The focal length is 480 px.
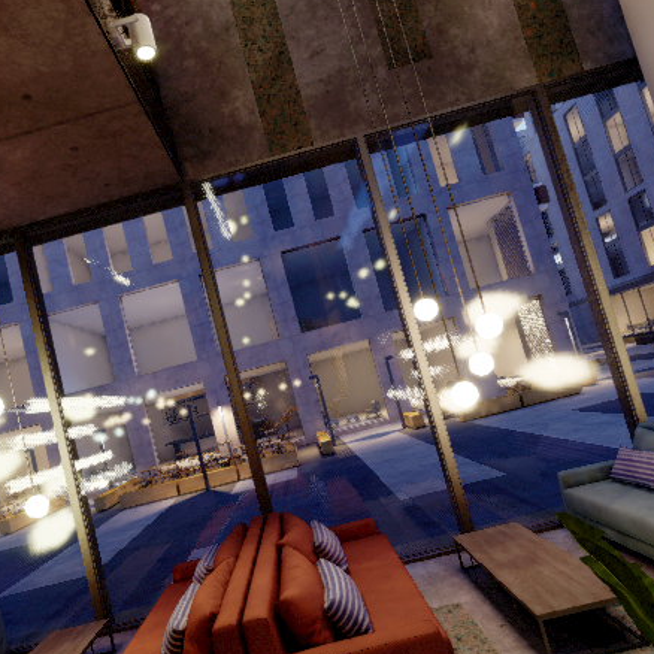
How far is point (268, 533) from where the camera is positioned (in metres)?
4.02

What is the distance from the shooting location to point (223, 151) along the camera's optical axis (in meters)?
5.41

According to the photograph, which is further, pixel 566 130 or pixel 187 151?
pixel 566 130

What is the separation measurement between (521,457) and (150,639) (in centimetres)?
859

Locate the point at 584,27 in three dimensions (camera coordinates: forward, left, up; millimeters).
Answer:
(5855, -2731, 3215)

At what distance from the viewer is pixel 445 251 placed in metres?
23.3

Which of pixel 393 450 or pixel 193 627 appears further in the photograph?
pixel 393 450

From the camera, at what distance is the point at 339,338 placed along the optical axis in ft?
73.4

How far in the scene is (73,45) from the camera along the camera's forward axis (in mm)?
3146

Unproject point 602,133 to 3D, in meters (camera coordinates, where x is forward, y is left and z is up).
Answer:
(41.97, -21.23, 14.96)

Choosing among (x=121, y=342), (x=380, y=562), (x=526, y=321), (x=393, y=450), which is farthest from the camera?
(x=526, y=321)

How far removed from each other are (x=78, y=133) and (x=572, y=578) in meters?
5.11

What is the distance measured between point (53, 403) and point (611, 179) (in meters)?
46.6

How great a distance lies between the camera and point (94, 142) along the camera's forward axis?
4170 millimetres

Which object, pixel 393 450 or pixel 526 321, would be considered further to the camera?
pixel 526 321

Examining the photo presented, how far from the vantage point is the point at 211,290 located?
518 centimetres

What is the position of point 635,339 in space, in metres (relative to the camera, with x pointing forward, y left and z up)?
(32.69, -19.03, -0.99)

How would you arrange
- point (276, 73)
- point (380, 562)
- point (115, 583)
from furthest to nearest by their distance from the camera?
1. point (115, 583)
2. point (276, 73)
3. point (380, 562)

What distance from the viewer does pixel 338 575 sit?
10.3 feet

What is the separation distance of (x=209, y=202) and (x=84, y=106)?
65.4ft

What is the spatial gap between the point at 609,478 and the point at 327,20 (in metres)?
5.65

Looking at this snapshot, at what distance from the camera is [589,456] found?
359 inches

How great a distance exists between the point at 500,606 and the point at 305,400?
1829 centimetres
